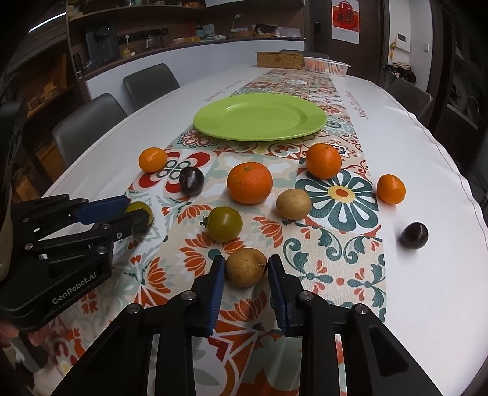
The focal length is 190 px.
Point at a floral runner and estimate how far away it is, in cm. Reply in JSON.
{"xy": [335, 194], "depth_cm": 17.4}
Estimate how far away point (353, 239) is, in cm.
14.0
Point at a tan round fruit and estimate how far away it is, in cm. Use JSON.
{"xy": [246, 266], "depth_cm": 11.1}
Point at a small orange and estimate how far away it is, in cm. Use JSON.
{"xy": [390, 188], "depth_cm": 14.7}
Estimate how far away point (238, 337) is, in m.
0.102
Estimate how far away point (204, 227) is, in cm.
15.9
